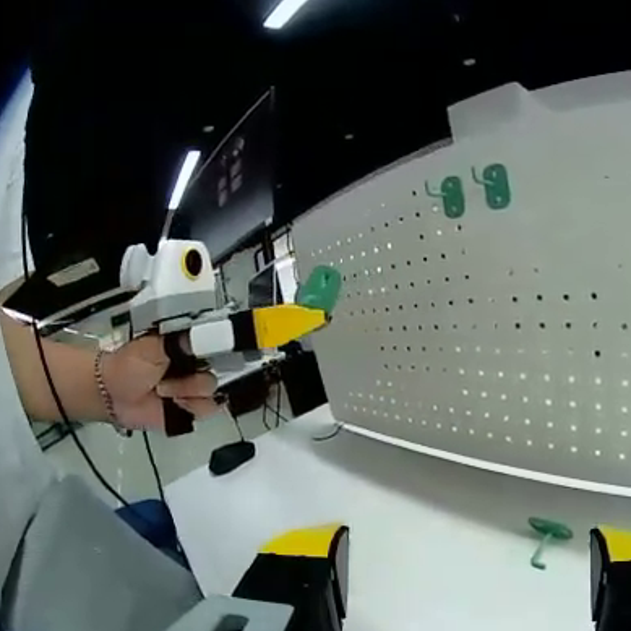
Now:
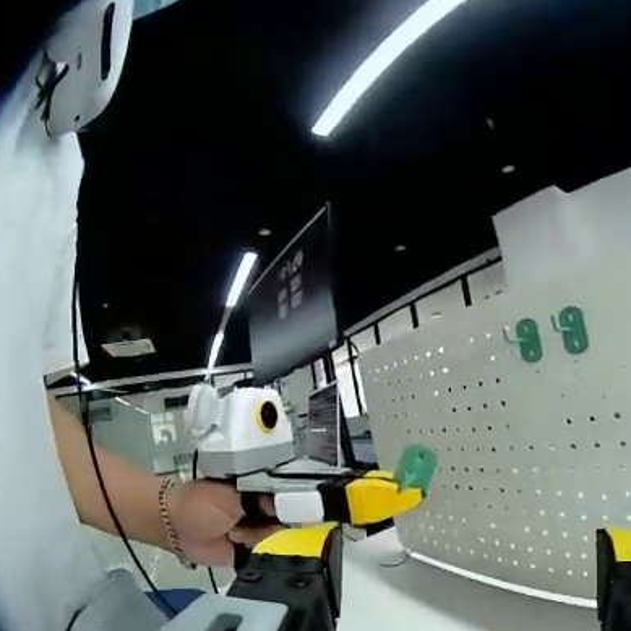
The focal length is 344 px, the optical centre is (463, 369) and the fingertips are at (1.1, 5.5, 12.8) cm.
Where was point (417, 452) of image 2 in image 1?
[323, 274]
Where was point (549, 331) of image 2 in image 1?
[470, 184]
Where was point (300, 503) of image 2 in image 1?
[213, 334]
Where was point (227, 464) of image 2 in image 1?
[153, 313]
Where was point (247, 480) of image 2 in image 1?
[169, 323]
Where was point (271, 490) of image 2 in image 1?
[188, 326]
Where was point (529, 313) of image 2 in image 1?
[455, 172]
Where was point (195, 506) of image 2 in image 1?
[126, 365]
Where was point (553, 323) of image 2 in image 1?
[474, 175]
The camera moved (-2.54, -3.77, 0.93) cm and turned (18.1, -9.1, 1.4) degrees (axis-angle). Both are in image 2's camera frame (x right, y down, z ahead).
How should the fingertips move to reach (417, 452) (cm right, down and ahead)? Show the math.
Same point in image 1: (323, 274)
Lens distortion: too large to triangulate
Depth by eye ~ 22.0 cm
Right of the camera ~ -3.0 cm
Down from the camera ~ 5.5 cm
From the fingertips = (right, down, depth) - fingertips = (-3.0, 5.5, 22.0) - (1.1, 5.5, 12.8) = (-4.1, 0.0, 9.2) cm
If I closed now, would that point be between the fingertips? no
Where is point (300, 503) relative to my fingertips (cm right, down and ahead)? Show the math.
Same point in image 1: (213, 334)
Lens distortion: too large to triangulate
Depth by eye ~ 19.1 cm
Right of the camera ~ -10.4 cm
Down from the camera ~ 8.6 cm
From the fingertips = (right, down, depth) - fingertips = (-10.4, 8.6, 19.1) - (1.1, 5.5, 12.8) = (-11.5, 3.1, 6.3) cm
If I closed now, would that point be between the fingertips? no
